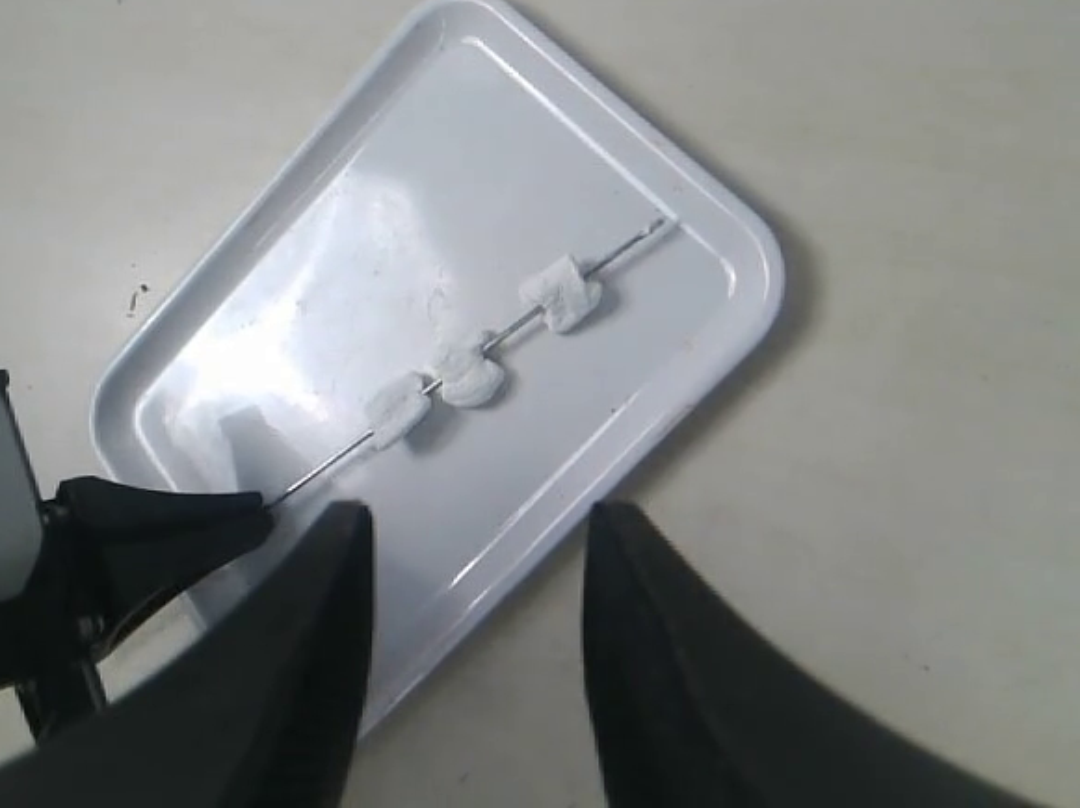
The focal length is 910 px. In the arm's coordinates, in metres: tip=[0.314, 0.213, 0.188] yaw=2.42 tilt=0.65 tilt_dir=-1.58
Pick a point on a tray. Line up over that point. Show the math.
Tray: at (474, 158)
Spot straight below the gripper: (742, 490)
Error right in the image ~ -0.100 m
Error up in the image ~ 0.123 m
Image right, in the arm's axes = (cos(yaw), sin(yaw)) = (cos(2.42), sin(2.42)) = (-0.751, 0.661)
Image up, in the arm's axes = (-sin(yaw), cos(yaw)) = (-0.661, -0.751)
Move = error right * image right + error up * image up = -0.100 * (-0.751, 0.661) + 0.123 * (-0.661, -0.751) = (-0.006, -0.158) m
Target = tip + move = (0.314, 0.213) + (-0.006, -0.158) = (0.308, 0.055) m
Length of the move = sqrt((-0.006)**2 + (-0.158)**2) = 0.158 m
Lined up before moving (within 0.02 m)? 0.158 >= 0.02, so no
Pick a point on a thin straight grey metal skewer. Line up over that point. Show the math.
Thin straight grey metal skewer: at (657, 223)
Spot straight below the gripper: (742, 490)
Error right in the image ~ -0.028 m
Error up in the image ~ 0.090 m
Image right, in the arm's axes = (cos(yaw), sin(yaw)) = (cos(2.42), sin(2.42)) = (-0.751, 0.661)
Image up, in the arm's axes = (-sin(yaw), cos(yaw)) = (-0.661, -0.751)
Move = error right * image right + error up * image up = -0.028 * (-0.751, 0.661) + 0.090 * (-0.661, -0.751) = (-0.038, -0.086) m
Target = tip + move = (0.314, 0.213) + (-0.038, -0.086) = (0.276, 0.127) m
Length of the move = sqrt((-0.038)**2 + (-0.086)**2) = 0.094 m
Lined up before moving (within 0.02 m)? 0.094 >= 0.02, so no
